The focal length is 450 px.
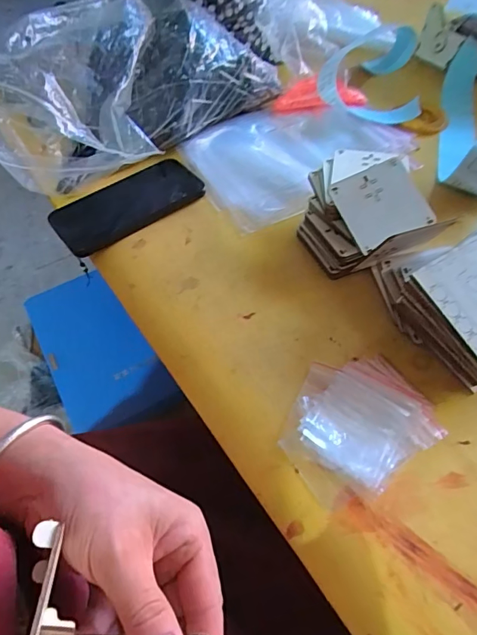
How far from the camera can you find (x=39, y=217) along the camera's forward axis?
5.425 feet

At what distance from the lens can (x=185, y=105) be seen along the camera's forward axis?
51.5cm

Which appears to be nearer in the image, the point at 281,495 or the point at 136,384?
the point at 281,495

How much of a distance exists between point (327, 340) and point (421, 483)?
0.132 metres

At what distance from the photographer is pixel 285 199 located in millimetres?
502

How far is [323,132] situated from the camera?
22.28 inches

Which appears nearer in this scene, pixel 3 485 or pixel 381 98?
pixel 3 485

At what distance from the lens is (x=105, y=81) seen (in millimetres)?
463

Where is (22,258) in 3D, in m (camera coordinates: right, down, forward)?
(-0.736, -0.201, 1.547)

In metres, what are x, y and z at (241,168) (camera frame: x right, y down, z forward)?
(0.004, -0.181, 0.550)

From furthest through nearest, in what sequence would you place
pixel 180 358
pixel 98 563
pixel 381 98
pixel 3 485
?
pixel 381 98 → pixel 180 358 → pixel 3 485 → pixel 98 563

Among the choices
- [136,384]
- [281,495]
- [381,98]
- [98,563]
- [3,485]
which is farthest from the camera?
[136,384]

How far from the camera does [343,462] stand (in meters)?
0.321

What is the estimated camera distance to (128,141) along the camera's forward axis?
504 millimetres

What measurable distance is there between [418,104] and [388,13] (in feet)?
1.123

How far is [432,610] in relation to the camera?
0.892 ft

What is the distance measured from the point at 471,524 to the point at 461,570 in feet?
0.101

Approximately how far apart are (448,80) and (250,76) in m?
0.284

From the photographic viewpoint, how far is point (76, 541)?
0.780 ft

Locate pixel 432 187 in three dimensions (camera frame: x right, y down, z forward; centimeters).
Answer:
(21.4, -14.4, 50.0)

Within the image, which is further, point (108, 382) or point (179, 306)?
point (108, 382)

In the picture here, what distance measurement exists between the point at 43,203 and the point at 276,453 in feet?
5.352

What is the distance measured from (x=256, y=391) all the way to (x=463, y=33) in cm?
59.3
